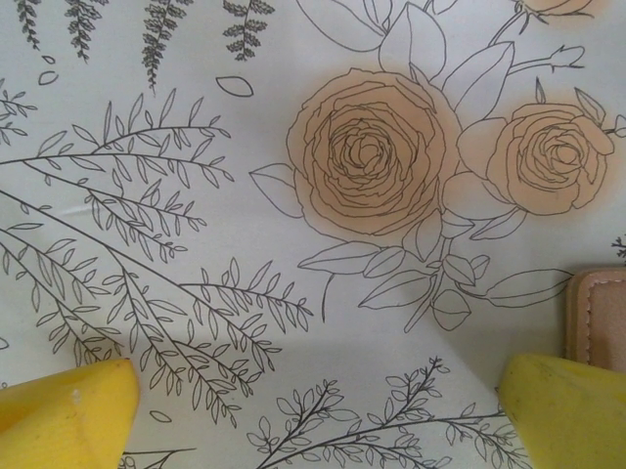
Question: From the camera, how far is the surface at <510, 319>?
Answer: around 91 mm

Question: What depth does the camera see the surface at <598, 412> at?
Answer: around 65 mm

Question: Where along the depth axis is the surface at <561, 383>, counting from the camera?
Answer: around 74 mm

